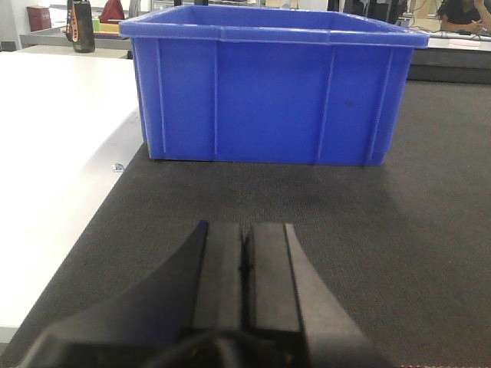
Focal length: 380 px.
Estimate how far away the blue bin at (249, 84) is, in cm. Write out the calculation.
Physical size ≈ 32.4 cm
Edges: (135, 81), (404, 89)
Apparent size = sqrt((404 - 135)^2 + (89 - 81)^2) = 269 px
Distance from the camera = focal length * physical size / apparent size = 380 * 32.4 / 269 = 45.8 cm
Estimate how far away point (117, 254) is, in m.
0.324
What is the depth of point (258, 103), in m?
0.467
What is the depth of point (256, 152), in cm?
49.9
